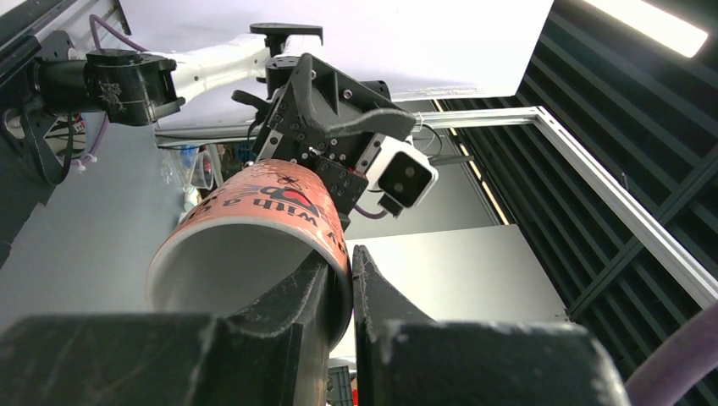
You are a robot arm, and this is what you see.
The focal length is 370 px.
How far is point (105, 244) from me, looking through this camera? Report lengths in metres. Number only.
0.55

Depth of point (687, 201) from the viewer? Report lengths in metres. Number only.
2.53

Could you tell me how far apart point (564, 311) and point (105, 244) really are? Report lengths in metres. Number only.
4.00

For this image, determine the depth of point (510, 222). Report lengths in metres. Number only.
4.16

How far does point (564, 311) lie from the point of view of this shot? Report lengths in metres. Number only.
3.58

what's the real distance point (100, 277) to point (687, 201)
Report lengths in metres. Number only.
3.35

